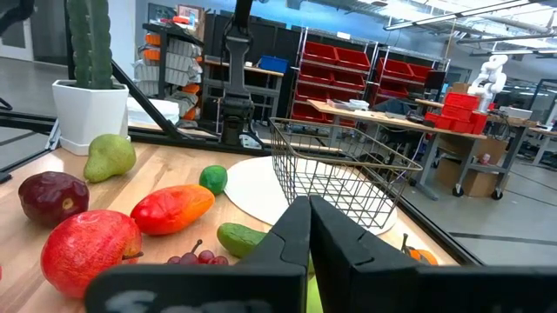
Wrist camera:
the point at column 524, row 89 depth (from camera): 16 feet
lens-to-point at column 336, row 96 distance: 16 feet
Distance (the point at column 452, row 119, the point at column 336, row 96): 7 feet
